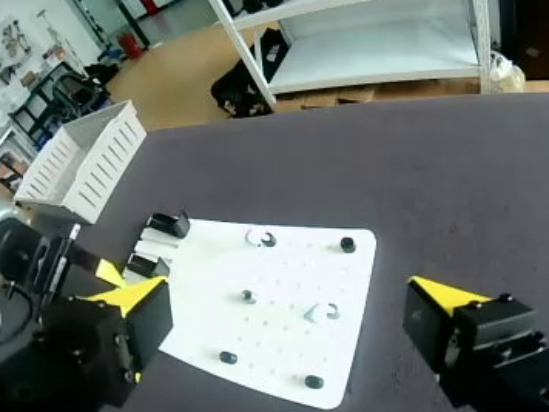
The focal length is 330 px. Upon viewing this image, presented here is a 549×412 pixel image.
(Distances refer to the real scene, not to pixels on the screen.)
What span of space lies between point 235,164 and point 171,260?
151 millimetres

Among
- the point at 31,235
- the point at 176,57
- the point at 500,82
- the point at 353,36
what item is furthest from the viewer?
the point at 176,57

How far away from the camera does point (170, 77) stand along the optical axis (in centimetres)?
286.8

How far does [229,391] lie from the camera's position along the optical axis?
25.7cm

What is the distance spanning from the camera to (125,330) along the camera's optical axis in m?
0.08

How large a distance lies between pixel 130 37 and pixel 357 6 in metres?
3.67

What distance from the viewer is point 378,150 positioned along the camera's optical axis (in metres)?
0.34

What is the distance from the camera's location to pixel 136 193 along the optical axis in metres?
0.50

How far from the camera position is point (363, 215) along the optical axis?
0.30 metres

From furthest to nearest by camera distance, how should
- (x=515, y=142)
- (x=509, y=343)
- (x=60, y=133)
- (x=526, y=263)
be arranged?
(x=60, y=133) → (x=515, y=142) → (x=526, y=263) → (x=509, y=343)

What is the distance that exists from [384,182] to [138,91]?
3.37 meters

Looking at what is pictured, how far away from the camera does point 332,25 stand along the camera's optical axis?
1.72 m

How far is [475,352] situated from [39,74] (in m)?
5.28

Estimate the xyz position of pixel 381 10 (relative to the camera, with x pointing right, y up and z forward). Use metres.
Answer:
(0.593, 1.091, 1.517)

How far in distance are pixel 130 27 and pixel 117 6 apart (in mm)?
373

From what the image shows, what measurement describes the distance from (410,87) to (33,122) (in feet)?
13.84

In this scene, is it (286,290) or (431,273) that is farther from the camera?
(286,290)

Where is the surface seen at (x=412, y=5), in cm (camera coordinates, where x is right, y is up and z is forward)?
(74.7, 108.4, 141.8)

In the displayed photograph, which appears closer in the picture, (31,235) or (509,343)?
(509,343)

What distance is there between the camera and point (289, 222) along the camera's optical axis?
33.7 cm

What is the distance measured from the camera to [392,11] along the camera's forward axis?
1.50m

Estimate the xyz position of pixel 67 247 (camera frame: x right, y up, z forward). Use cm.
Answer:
(-23.9, -5.4, 32.1)

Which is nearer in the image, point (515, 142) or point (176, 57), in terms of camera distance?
point (515, 142)
